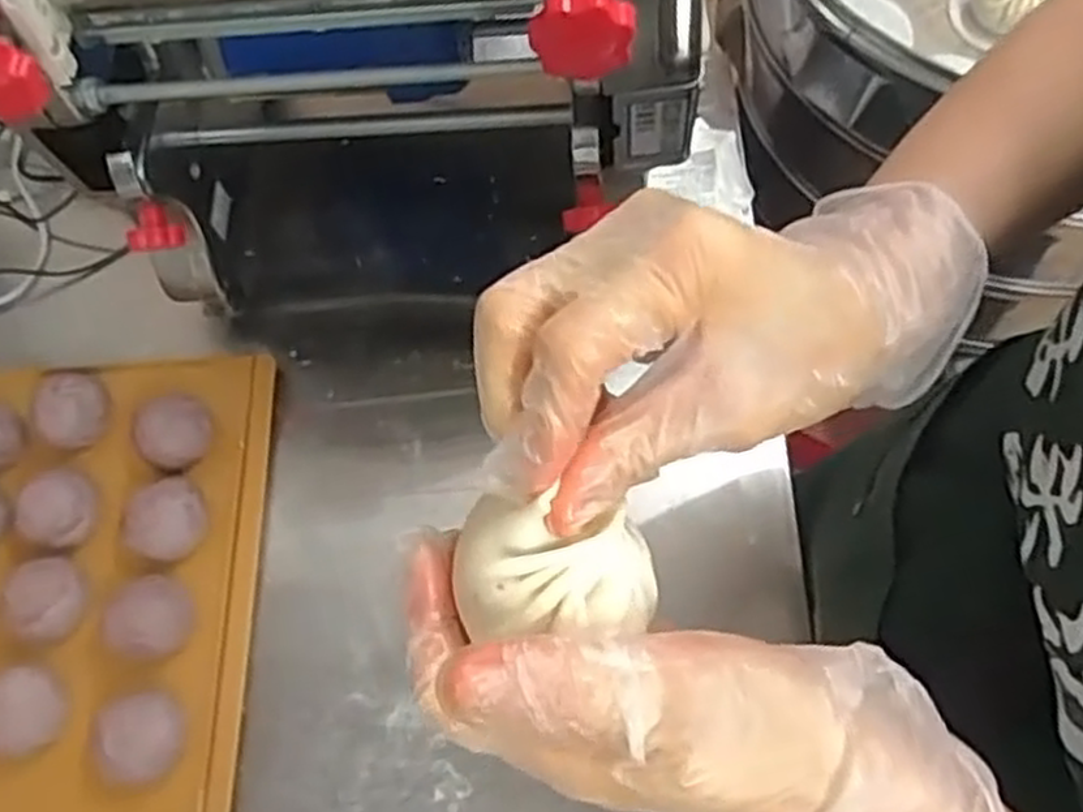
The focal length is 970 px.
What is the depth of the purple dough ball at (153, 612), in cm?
61.6
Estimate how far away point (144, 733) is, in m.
0.570
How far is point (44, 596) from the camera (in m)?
0.613
